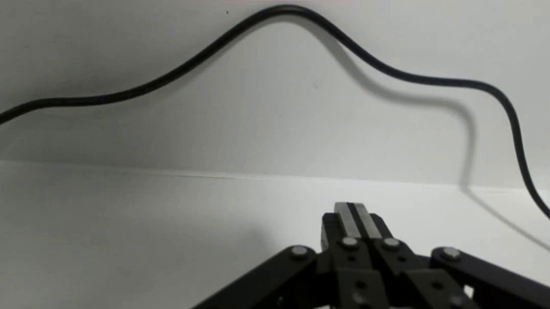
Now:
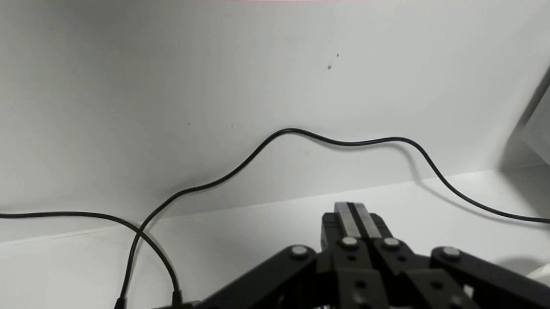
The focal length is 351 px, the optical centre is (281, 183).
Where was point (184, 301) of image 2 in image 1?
out of view
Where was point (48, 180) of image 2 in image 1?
out of view
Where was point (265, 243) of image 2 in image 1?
[200, 241]
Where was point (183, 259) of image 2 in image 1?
[7, 247]
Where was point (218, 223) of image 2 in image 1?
[113, 188]
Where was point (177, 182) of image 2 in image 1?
[30, 74]
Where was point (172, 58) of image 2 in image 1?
out of view
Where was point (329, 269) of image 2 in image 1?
on the gripper
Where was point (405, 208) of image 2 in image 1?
[448, 223]
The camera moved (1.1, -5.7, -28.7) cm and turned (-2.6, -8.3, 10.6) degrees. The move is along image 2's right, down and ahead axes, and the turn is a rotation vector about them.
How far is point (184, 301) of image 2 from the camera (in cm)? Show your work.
Same point in image 1: out of view, so can't triangulate
Depth ≈ 51.9 cm
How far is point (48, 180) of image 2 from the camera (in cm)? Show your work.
Same point in image 1: out of view, so can't triangulate
Depth ≈ 51.4 cm
